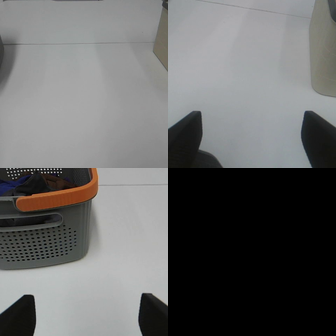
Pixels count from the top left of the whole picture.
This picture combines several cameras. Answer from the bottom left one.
Along the approach direction, how far is the grey perforated basket seen at (x=34, y=244) past the fingertips? Measure in centimeters. Digits only.
27.3
Lateral shift needed to align the end effector with the grey perforated basket seen at (x=34, y=244)? Measure in centimeters.
left: 9.8
